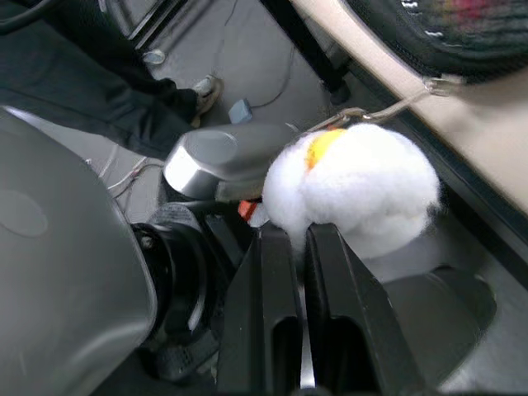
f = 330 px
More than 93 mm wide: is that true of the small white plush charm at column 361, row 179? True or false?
false
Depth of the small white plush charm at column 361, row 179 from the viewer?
The small white plush charm at column 361, row 179 lies at roughly 3.4 in from the camera.
